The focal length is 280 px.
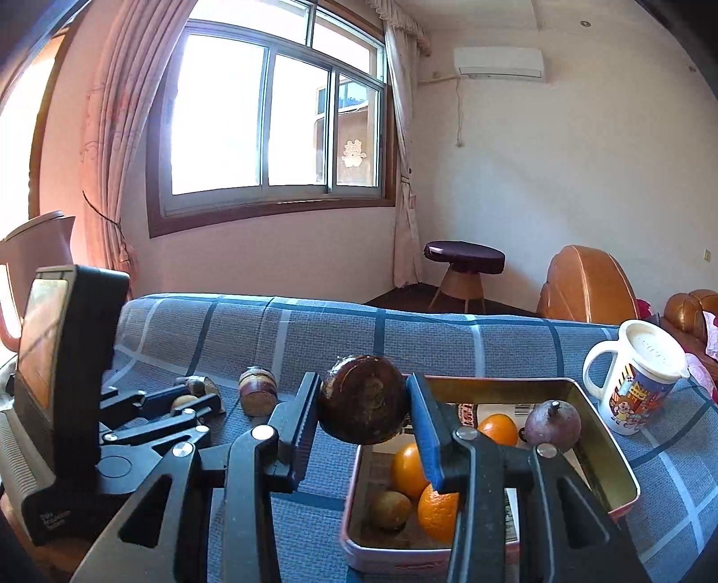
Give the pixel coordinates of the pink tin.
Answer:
(619, 467)

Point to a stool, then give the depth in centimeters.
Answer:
(465, 258), 172.6 centimeters

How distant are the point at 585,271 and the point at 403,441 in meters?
1.16

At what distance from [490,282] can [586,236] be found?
3.193 ft

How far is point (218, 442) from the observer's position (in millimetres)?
193

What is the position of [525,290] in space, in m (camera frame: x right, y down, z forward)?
(1.403, -0.158, 2.060)

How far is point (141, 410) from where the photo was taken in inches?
5.26

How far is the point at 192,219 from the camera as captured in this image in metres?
0.96

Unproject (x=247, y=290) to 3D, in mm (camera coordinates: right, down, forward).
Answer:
(-572, -93, 1300)

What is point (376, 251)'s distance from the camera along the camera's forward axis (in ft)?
7.03

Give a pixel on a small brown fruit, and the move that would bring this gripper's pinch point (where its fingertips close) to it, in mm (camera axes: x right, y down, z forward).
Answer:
(391, 509), offset (16, 82, 1)

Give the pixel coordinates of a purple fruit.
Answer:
(552, 426)

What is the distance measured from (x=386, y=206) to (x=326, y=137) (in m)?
0.76

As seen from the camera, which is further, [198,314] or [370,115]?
[370,115]

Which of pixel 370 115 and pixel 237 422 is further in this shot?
pixel 370 115

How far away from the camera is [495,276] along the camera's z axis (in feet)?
7.17

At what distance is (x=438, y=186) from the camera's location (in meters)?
2.20

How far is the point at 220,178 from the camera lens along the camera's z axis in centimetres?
109.0

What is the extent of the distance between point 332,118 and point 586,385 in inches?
72.64

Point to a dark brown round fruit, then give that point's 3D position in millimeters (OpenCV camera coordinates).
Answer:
(364, 408), at (1, 39, 104)

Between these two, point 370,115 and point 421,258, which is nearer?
point 370,115

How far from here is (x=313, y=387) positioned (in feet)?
0.35

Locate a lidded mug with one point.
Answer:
(637, 377)
